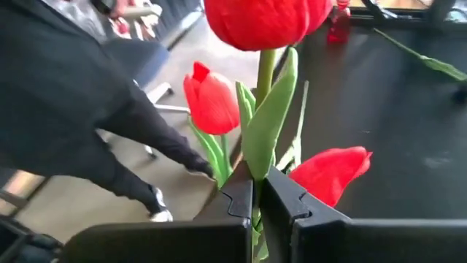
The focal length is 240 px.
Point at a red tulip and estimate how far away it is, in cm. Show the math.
Pixel: (211, 99)
Opposite edges: (188, 104), (231, 92)
Apparent span = √((231 - 188)² + (104 - 92)²) = 45 px
Real span ≈ 2.7 cm
Depth = focal length · real span / apparent span = 240 · 2.7 / 45 = 14.4 cm
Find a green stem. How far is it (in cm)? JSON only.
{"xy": [268, 54], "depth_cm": 8.6}
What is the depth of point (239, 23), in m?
0.076
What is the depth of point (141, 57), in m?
1.393
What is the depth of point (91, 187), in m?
1.540
